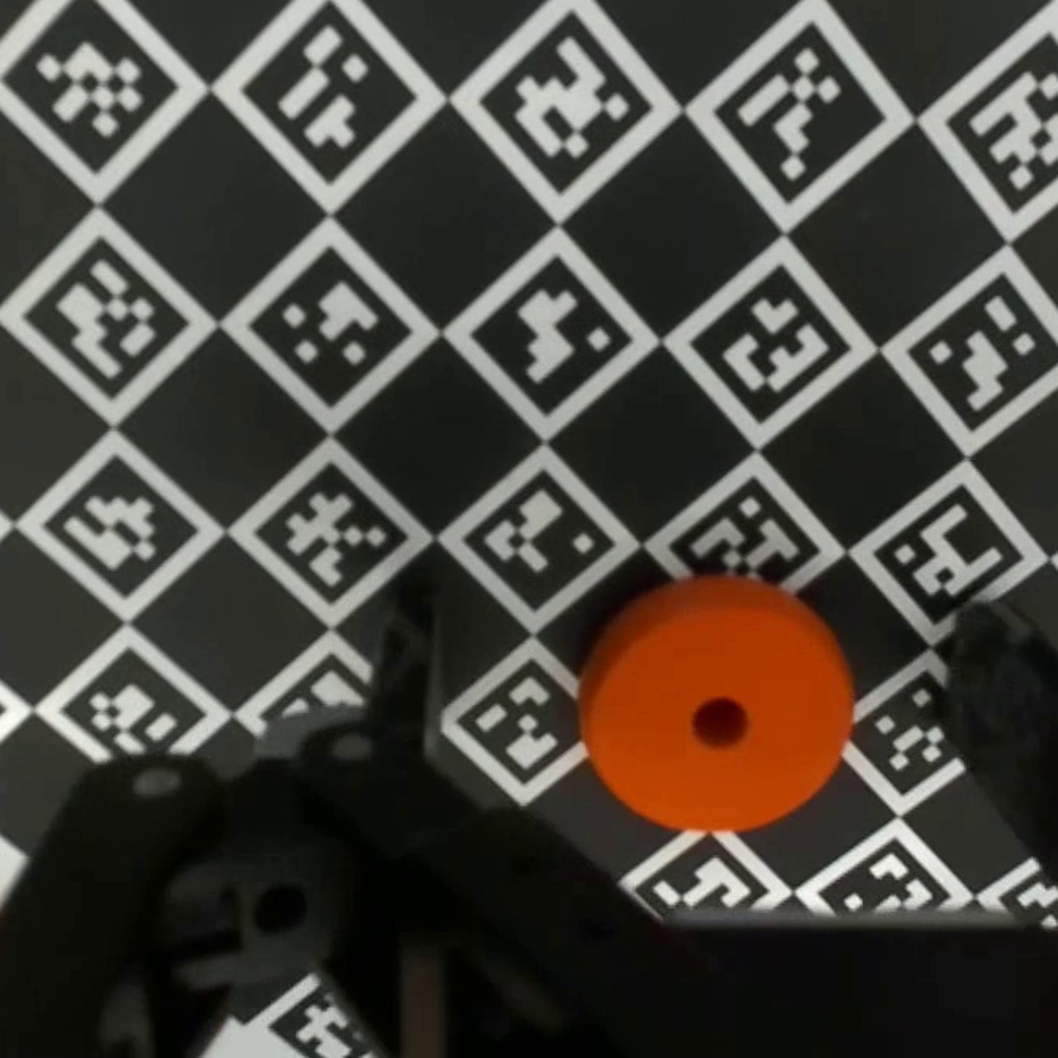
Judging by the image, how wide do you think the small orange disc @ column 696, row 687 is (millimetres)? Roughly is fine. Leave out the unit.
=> 36
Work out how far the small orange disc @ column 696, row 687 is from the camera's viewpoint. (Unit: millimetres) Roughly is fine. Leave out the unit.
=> 151
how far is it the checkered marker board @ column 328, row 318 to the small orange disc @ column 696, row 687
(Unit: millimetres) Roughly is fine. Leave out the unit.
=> 67
